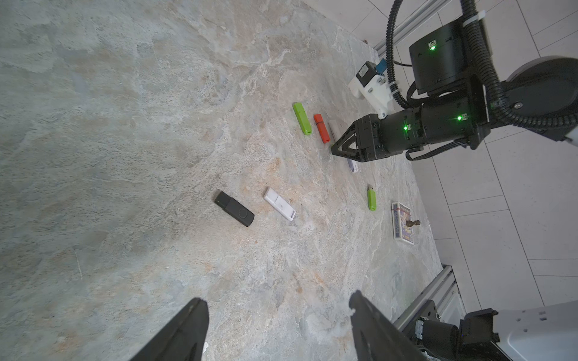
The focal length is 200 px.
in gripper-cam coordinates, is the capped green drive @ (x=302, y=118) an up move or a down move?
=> Up.
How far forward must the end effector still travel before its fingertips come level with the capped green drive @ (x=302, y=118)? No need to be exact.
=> It's 31 cm.
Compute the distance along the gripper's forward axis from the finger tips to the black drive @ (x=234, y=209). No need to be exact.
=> About 15 cm.
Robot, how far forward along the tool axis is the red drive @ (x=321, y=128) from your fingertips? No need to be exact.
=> 34 cm along the approach axis.
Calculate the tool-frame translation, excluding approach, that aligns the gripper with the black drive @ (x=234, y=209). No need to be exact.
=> It's 6 cm left and 4 cm down.
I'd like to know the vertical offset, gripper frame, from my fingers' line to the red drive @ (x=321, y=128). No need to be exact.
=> About 1 cm up.
